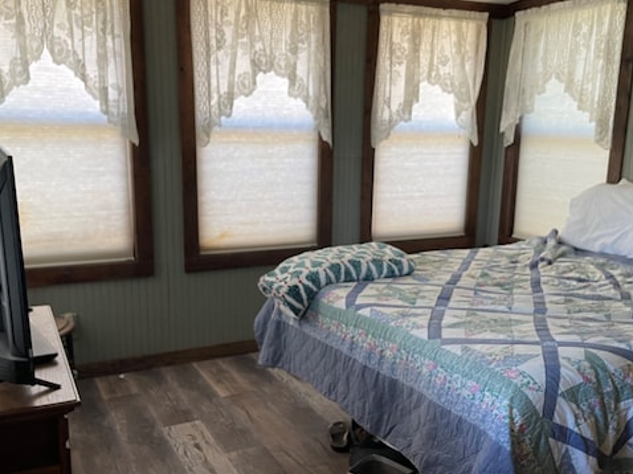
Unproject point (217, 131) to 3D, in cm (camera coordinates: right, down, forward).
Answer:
(-58, -61, 373)

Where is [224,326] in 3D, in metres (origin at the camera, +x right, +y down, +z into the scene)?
(-0.57, 0.56, 3.93)

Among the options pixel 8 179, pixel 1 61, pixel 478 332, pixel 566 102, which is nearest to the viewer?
pixel 8 179

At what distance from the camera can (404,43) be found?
4.08 meters

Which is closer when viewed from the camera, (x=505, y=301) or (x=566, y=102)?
(x=505, y=301)

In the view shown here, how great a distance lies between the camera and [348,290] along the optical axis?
258 centimetres

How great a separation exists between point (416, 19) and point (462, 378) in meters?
2.90

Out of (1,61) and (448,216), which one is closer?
(1,61)

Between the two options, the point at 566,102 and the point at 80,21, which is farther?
the point at 566,102

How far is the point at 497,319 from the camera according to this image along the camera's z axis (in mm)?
2213

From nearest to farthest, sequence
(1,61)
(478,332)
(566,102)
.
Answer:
(478,332)
(1,61)
(566,102)

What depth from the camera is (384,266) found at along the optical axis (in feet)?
9.12

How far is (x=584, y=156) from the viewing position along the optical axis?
3.89m

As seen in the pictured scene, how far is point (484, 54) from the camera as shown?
431 centimetres

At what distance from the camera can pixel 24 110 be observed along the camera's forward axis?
327 cm

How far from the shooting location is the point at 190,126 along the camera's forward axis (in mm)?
3635

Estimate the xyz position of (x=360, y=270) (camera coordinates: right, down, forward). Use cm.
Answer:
(19, 15, 272)

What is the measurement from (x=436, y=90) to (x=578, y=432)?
303 cm

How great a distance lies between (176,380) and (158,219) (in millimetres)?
926

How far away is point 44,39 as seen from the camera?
3184 mm

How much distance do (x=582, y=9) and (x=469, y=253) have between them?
167cm

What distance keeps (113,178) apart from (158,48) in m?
0.75

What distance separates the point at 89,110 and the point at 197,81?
0.61 m
